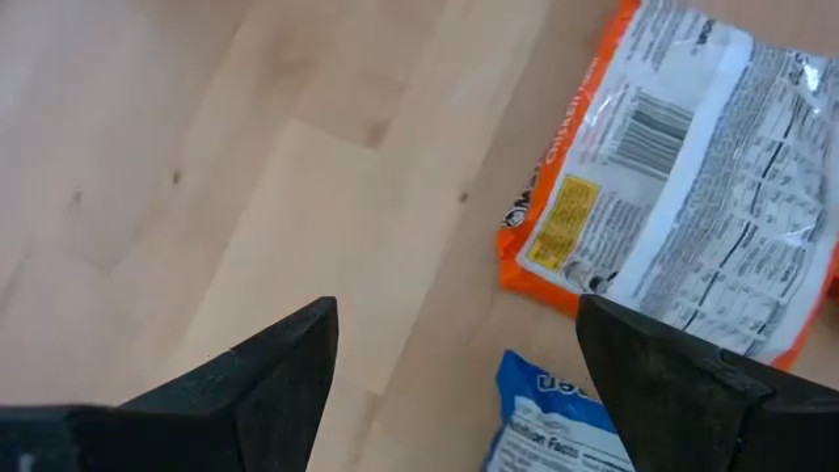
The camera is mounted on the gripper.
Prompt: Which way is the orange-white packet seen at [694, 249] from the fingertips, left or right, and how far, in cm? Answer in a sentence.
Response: The left/right displacement of the orange-white packet seen at [694, 249] relative to the tool tip is 8 cm right.

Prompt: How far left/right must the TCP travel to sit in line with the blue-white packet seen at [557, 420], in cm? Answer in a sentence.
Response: Laterally, the blue-white packet seen at [557, 420] lies away from the gripper tips by 4 cm right.

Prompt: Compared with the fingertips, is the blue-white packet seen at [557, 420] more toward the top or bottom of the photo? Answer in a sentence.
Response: The blue-white packet seen at [557, 420] is closer to the bottom edge than the fingertips.

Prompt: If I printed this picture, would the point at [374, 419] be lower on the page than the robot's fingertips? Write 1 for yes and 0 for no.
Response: 1.

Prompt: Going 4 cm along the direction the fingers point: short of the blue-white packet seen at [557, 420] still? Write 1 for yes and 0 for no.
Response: 0

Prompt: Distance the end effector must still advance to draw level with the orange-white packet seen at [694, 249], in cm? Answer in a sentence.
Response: The gripper's remaining advance to be level with the orange-white packet seen at [694, 249] is 4 cm.

